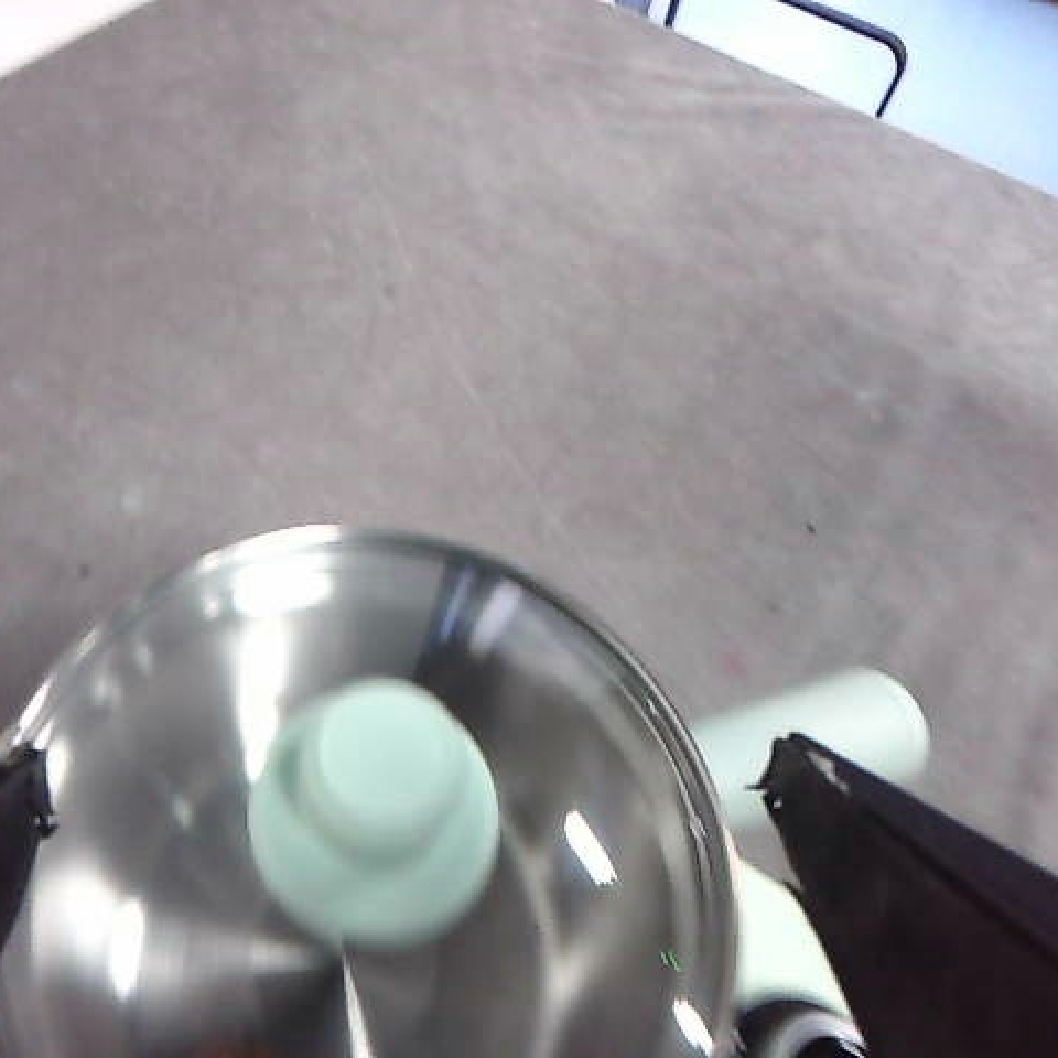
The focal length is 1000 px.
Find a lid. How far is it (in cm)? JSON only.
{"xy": [353, 818], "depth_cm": 18.1}
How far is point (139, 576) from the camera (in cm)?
41.5
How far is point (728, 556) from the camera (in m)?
0.46
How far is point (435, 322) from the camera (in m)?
0.53
